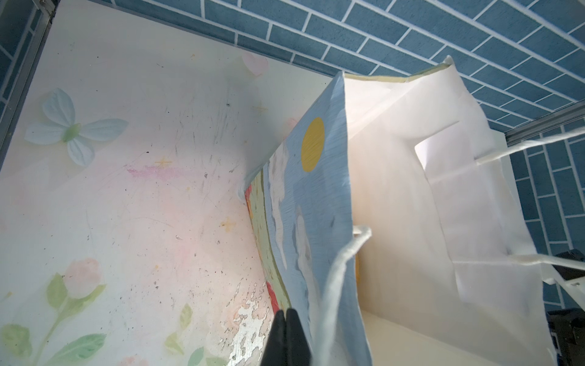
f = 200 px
depth of point x=302, y=228
I need it in cm. 13.0 centimeters
depth of point x=232, y=44
I need it in cm. 43.0 centimeters
depth of point x=264, y=136
I need it in cm. 39.6 centimeters
depth of point x=46, y=99
I need it in cm. 30.5 centimeters
